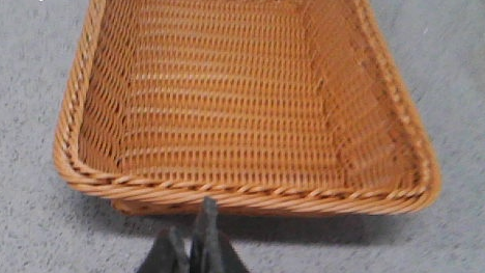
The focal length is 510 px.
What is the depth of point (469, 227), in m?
0.380
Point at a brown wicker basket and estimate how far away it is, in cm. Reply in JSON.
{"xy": [235, 80], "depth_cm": 44.9}
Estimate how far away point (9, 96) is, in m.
0.434
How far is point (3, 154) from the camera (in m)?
0.390
